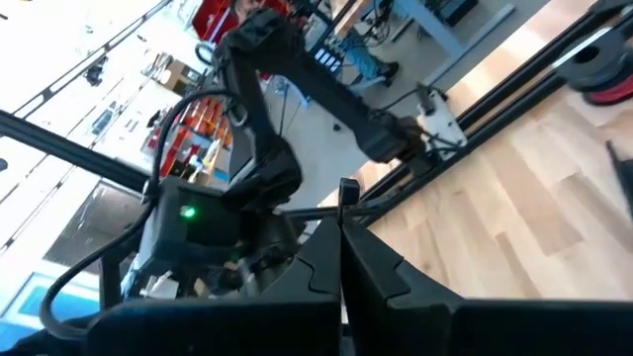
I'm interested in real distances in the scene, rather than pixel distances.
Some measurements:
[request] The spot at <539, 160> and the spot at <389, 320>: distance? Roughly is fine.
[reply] Approximately 49 cm
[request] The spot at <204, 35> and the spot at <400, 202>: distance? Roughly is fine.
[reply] Approximately 490 cm
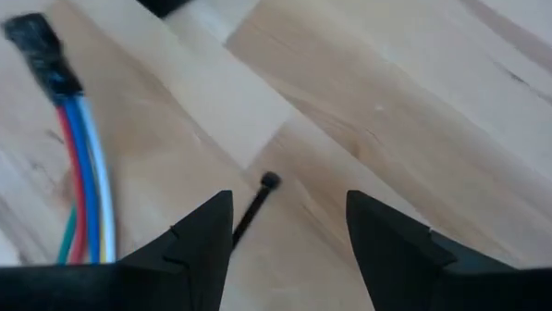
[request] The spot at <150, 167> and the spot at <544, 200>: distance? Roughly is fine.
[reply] Approximately 19 cm
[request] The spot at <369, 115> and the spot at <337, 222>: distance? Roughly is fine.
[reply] Approximately 5 cm
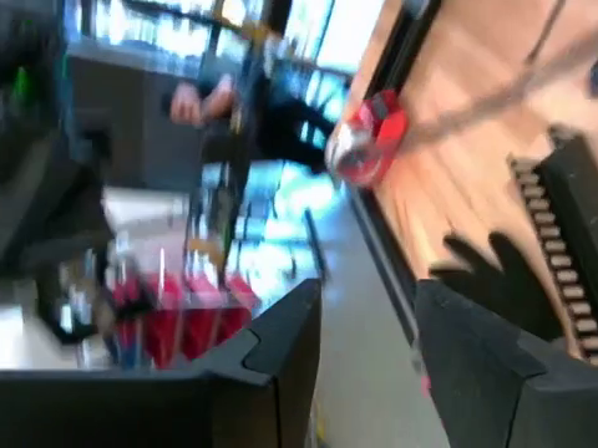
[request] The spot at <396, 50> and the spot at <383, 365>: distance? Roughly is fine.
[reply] Approximately 207 cm
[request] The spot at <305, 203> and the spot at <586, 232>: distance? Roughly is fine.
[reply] Approximately 367 cm
